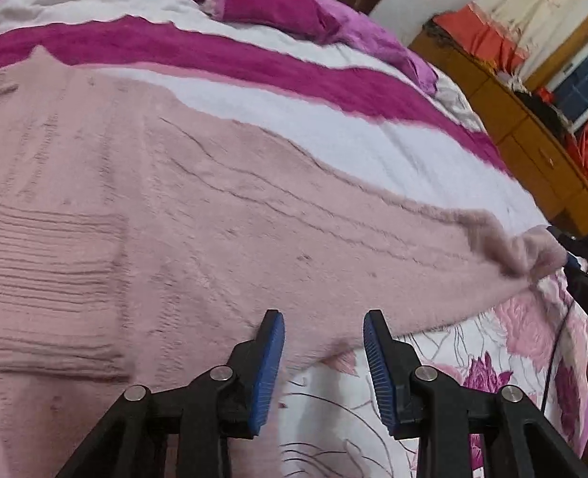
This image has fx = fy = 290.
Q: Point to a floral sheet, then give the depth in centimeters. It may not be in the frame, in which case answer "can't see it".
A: [489, 352], 19 centimetres
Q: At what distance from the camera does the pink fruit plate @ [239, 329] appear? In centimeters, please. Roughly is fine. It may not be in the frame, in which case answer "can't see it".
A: can't see it
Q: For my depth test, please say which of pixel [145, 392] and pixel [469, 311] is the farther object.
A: pixel [469, 311]
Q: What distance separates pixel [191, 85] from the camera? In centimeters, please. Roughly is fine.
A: 21
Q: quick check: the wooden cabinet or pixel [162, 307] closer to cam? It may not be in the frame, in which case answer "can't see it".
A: pixel [162, 307]
